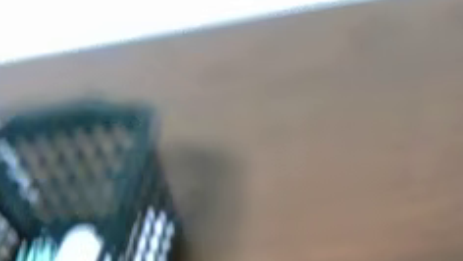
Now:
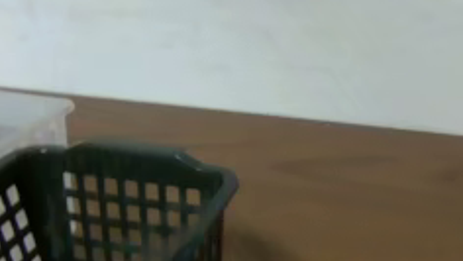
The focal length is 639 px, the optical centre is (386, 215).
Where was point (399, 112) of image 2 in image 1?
out of view
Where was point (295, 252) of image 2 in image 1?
[238, 156]
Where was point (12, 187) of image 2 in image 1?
out of view
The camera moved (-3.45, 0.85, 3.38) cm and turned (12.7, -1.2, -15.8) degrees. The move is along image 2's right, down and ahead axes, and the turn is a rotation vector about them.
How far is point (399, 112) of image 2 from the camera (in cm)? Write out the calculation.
Same point in image 1: out of view, so can't triangulate
Depth by eye: about 60.1 cm
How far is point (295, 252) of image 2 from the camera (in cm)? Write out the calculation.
Same point in image 1: (238, 156)
Lens distortion: small
With the camera's turn undone = (238, 156) rotated by (-12.7, 1.2, 15.8) degrees = (254, 260)
Shift in x = 254 - 295 = -41 px
Pixels from centre = 254 - 386 = -132 px
Depth = (focal length * move right - pixels from centre * move ahead) / shift = (639 * (-3.45) - (-132) * 3.38) / (-41) = (-2204.55 - (-446.16)) / (-41) = -1758.39 / (-41) = 42.9 cm
